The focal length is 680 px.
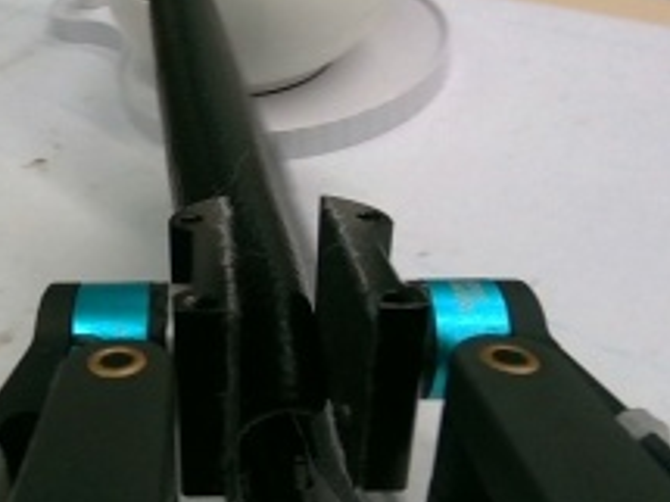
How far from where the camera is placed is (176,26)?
0.220m

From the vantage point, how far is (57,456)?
56 millimetres

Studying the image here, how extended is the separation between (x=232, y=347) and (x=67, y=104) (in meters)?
0.310

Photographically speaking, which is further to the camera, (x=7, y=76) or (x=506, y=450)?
(x=7, y=76)

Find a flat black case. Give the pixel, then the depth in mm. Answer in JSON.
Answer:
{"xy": [222, 157], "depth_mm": 163}

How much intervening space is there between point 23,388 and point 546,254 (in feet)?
0.679

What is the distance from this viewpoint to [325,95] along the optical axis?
1.027 feet

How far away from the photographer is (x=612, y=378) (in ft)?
0.691

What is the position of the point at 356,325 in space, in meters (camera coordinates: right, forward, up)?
(0.003, 0.094, -0.010)

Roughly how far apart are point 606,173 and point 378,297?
0.712ft

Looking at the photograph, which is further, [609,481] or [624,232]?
[624,232]

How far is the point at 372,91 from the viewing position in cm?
31.2

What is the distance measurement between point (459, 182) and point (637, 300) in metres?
0.081

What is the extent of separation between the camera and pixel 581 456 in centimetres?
6.4

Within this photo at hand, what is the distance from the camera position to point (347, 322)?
9.9 centimetres

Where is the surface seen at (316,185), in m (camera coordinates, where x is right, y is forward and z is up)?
(-0.009, 0.286, 0.027)

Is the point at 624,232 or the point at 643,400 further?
the point at 624,232

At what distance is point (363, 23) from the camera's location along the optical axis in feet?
1.003
